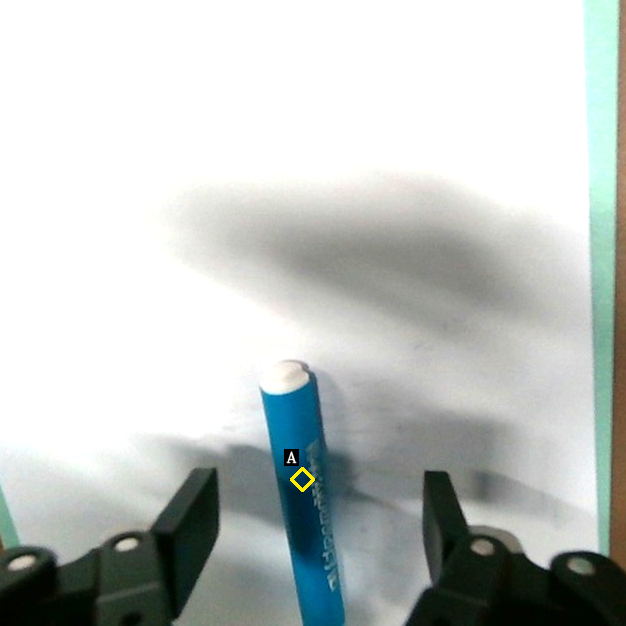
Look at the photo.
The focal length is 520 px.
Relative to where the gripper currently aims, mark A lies 0.3in to the left and 0.2in up.
